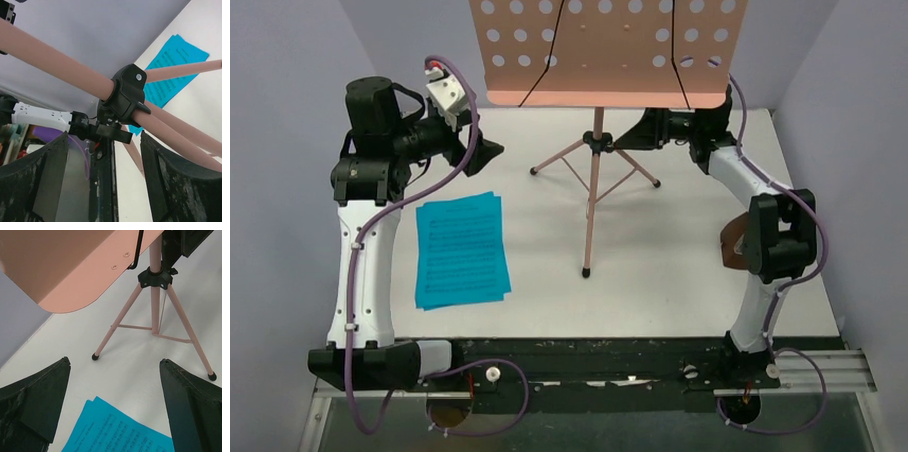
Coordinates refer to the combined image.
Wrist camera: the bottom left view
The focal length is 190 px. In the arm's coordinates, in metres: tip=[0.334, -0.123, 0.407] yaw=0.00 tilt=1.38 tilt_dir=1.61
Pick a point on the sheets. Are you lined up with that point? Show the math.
Sheets: pixel (117, 433)
Going straight down, the gripper lands at: (145, 417)
Gap right in the image ≈ -0.077 m
Gap up in the image ≈ -0.039 m
Image right, in the arm's axes = (cos(yaw), sin(yaw)) = (cos(0.00), sin(0.00)) = (1.000, 0.000)
Image up, in the arm's axes = (-sin(yaw), cos(yaw)) = (0.000, 1.000)
Move = gap right × image right + gap up × image up = -0.077 × (1.000, 0.000) + (-0.039) × (0.000, 1.000) = (-0.077, -0.039) m
New position = tip + move = (0.334, -0.123) + (-0.077, -0.039) = (0.257, -0.162) m
Distance to move = √((-0.077)² + (-0.039)²) = 0.086 m
Lined up (within 0.02 m)? 0.086 ≥ 0.02, so no
